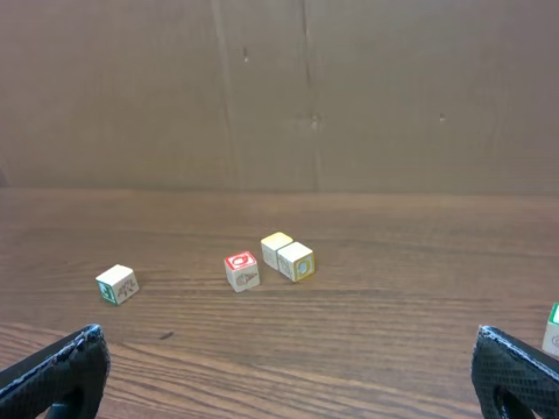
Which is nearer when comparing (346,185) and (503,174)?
(503,174)

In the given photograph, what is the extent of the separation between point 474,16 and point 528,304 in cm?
36.6

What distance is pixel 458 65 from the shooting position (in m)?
0.51

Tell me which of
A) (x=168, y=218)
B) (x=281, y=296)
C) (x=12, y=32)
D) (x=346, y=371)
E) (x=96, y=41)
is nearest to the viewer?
(x=346, y=371)

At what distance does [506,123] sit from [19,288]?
69.3 cm

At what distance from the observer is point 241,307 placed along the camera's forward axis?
1.321 ft

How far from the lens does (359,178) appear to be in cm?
62.6

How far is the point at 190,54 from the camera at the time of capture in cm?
62.6

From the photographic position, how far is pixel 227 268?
42.6 centimetres

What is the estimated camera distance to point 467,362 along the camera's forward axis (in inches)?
11.95

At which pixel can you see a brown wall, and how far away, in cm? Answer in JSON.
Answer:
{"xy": [303, 94], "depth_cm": 59.6}

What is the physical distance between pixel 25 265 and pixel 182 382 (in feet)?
1.18

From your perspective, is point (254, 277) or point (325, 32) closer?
point (254, 277)

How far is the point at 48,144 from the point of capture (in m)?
0.83

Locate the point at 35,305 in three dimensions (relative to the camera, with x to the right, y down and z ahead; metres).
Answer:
(-0.289, 0.114, 0.451)

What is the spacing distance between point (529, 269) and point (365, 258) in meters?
0.18

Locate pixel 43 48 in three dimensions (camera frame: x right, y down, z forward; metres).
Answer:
(-0.449, -0.307, 0.724)

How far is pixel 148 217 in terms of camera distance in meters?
0.65
